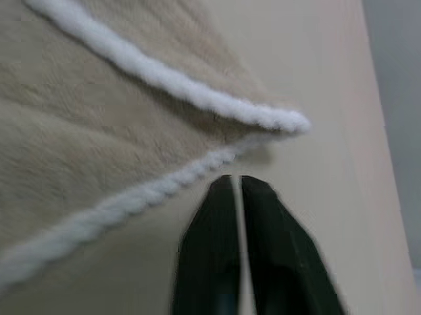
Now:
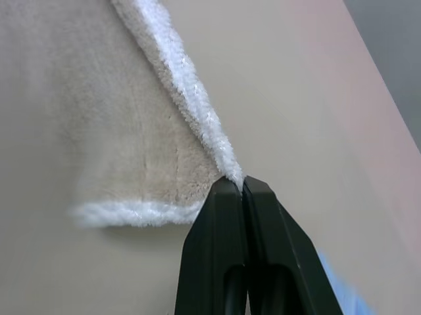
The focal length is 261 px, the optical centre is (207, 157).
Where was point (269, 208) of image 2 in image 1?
on the gripper
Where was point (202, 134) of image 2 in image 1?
moved
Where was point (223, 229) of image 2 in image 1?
on the gripper
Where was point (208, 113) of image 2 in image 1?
moved
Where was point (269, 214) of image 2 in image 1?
on the gripper
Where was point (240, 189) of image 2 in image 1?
on the gripper
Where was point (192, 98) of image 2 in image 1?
moved
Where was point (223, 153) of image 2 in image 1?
moved
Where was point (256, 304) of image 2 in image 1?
on the gripper
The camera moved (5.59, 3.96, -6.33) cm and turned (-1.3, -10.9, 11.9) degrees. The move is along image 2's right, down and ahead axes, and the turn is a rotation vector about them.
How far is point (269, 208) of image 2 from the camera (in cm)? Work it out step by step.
Same point in image 1: it moves with the camera, so can't triangulate
Depth by eye: about 7.0 cm
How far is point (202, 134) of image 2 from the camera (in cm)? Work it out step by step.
Same point in image 1: it moved, so can't triangulate
Depth by eye: about 9.4 cm
